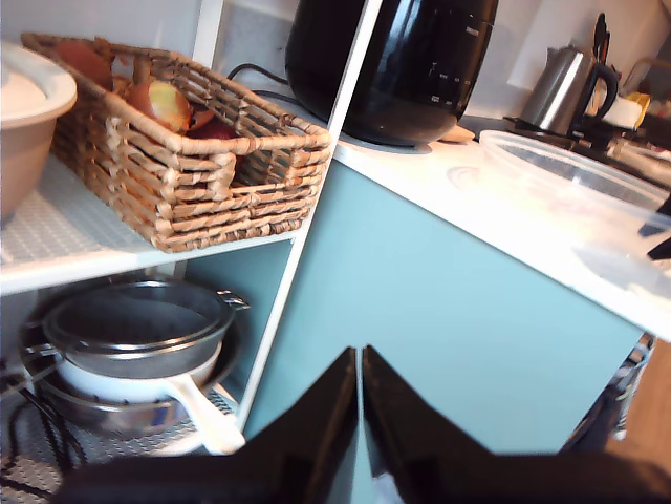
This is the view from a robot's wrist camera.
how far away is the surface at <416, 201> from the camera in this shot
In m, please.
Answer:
Depth: 0.530m.
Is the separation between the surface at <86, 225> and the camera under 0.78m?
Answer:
Yes
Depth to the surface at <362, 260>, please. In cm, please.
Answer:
Looks like 60.7cm.
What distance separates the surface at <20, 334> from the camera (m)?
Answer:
Estimated at 0.550m.
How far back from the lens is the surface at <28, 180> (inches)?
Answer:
About 14.7in from the camera.
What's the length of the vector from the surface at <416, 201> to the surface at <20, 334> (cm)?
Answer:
roughly 48.0cm
